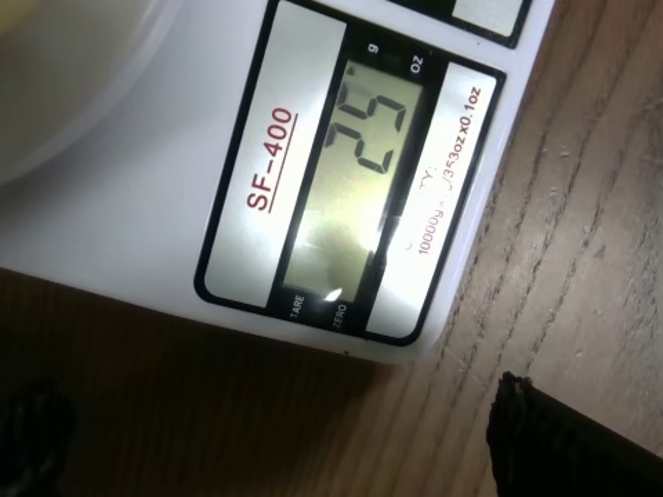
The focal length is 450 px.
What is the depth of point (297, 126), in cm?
9.8
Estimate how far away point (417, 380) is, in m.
0.128
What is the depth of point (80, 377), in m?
0.125
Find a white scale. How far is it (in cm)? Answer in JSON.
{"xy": [260, 207], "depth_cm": 9.9}
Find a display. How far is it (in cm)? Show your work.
Pixel: (376, 102)
Edge pixels: (321, 294), (385, 74)
Size in pixels = √((385 - 321)² + (294 - 74)²) = 229 px
True size ≈ 5.1 cm
Depth = focal length × true size / size in pixels = 450 × 5.1 / 229 = 10.0 cm
